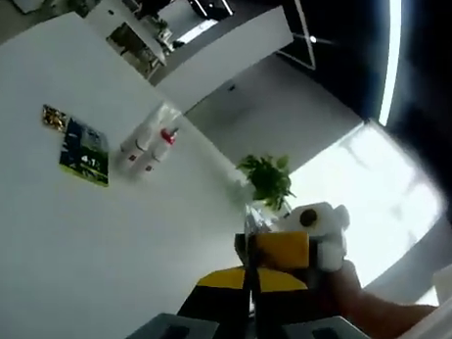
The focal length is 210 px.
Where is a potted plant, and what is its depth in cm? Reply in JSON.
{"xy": [267, 174], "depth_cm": 121.3}
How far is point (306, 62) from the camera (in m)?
3.100
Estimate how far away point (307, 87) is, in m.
3.109
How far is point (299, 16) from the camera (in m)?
2.214
